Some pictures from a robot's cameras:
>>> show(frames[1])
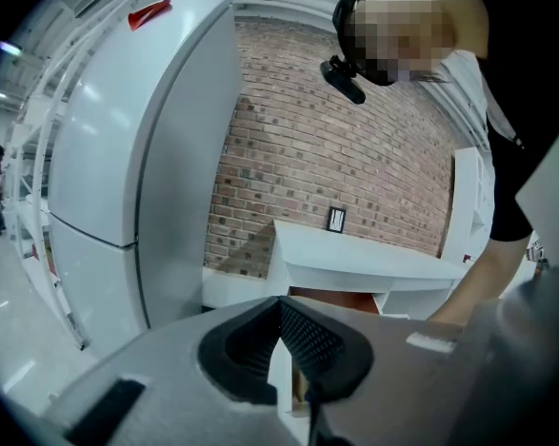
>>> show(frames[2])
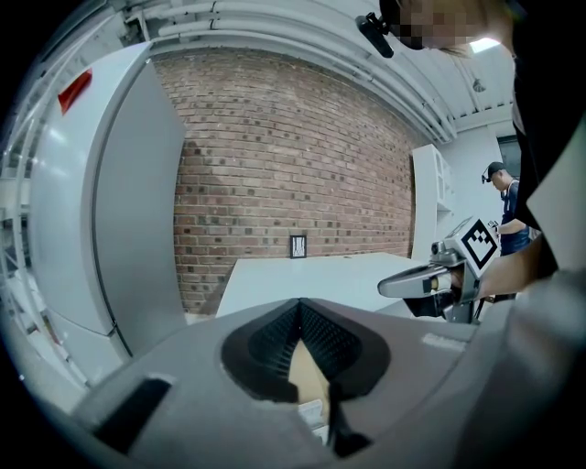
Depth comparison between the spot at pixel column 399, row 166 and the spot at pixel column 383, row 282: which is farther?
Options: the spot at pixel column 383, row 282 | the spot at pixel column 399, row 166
the spot at pixel column 399, row 166
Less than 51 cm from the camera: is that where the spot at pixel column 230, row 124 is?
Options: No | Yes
No
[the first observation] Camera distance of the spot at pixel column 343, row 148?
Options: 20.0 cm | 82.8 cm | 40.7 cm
82.8 cm
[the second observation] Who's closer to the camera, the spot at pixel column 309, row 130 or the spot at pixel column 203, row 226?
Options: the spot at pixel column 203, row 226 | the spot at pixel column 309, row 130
the spot at pixel column 203, row 226
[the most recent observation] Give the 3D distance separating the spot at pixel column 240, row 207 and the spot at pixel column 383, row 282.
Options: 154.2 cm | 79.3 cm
79.3 cm
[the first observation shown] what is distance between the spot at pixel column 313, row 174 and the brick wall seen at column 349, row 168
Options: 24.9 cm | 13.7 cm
24.9 cm
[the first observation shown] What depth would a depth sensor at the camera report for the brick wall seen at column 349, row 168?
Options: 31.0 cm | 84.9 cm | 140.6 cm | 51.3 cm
84.9 cm
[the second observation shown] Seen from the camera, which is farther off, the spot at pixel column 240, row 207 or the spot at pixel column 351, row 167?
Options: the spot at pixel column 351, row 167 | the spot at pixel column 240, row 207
the spot at pixel column 351, row 167
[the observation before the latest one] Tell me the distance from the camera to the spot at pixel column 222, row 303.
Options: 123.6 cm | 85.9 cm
85.9 cm
